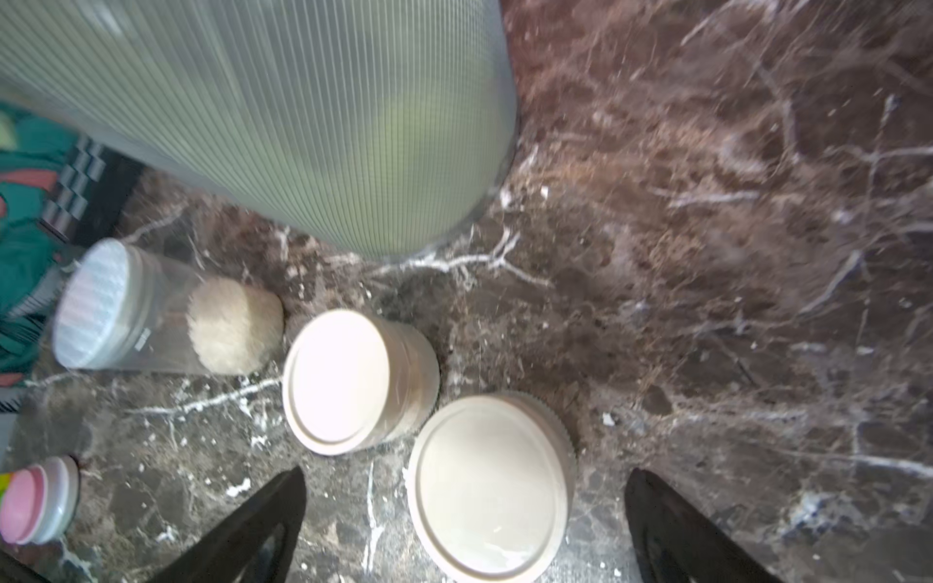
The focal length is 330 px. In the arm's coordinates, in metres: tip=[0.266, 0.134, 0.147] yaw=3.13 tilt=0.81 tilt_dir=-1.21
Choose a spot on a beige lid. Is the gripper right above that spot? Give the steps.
Beige lid: pixel (490, 468)
Going straight down, the gripper lands at: (511, 454)
Offset right in the picture ~ -0.011 m
Offset up in the picture ~ -0.006 m
Picture right, in the arm's axes = (cos(yaw), sin(yaw)) = (cos(3.13), sin(3.13)) = (-1.000, 0.012)
Picture up, in the arm's axes = (-sin(yaw), cos(yaw)) = (-0.012, -1.000)
Move = offset right * picture right + offset up * picture up = -0.011 * (-1.000, 0.012) + (-0.006) * (-0.012, -1.000) = (0.011, 0.006) m
New position = tip + move = (0.266, 0.134) + (0.011, 0.006) = (0.277, 0.140) m
Distance to move = sqrt(0.011**2 + 0.006**2) = 0.013 m
Lined up (within 0.02 m)? 0.013 < 0.02, so yes
